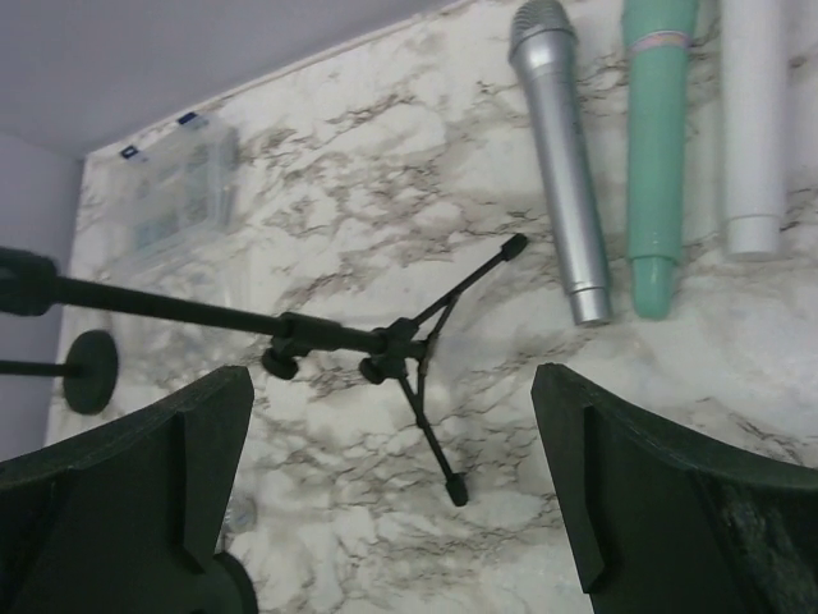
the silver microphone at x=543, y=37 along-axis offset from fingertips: 28.5 cm
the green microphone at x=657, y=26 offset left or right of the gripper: Right: 16.0 cm
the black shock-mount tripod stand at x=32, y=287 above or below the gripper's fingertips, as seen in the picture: Above
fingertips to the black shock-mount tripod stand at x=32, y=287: 12.1 cm
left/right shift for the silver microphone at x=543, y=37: Right: 9.9 cm
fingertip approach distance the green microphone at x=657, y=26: 25.0 cm
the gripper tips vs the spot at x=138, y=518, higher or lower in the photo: Higher
